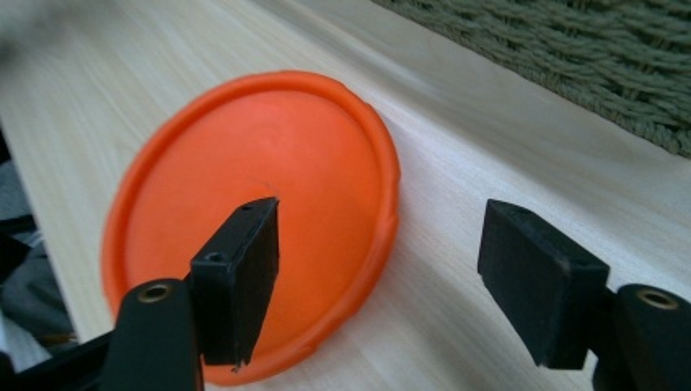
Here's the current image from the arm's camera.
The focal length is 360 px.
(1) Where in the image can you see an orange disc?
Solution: (269, 188)
